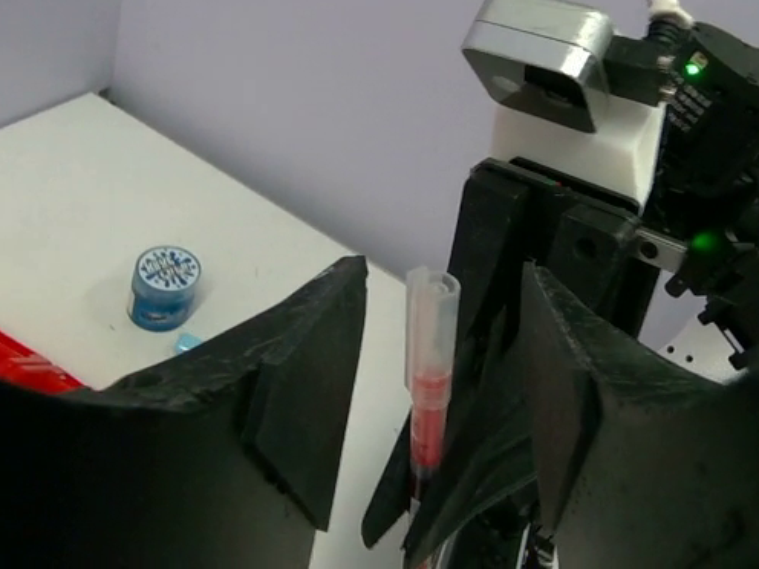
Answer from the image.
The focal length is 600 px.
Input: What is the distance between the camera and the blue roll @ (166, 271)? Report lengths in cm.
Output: 62.0 cm
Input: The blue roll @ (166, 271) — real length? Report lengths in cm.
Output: 9.3 cm
